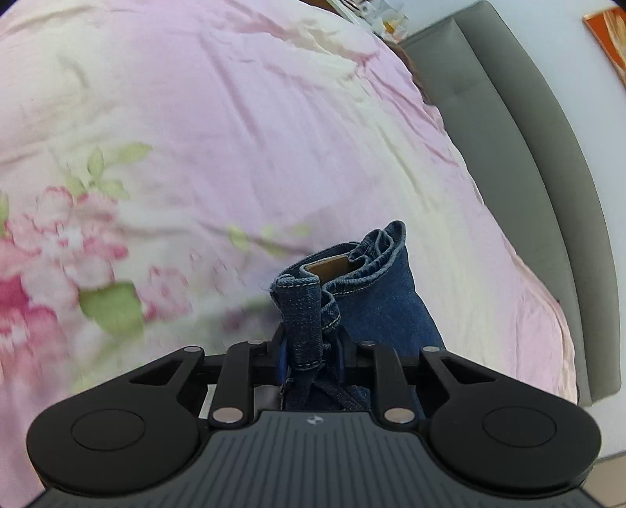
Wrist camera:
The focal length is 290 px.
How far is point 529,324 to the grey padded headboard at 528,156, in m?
0.600 m

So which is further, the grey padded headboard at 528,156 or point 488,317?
The grey padded headboard at 528,156

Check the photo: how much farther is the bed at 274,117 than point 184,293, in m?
0.102 m

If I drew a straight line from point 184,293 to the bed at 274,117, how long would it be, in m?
0.201 m

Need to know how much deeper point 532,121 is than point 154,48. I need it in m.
0.584 m

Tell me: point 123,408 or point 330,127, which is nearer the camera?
Point 123,408

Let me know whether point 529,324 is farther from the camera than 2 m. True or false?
False

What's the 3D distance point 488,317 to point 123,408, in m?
0.641 m

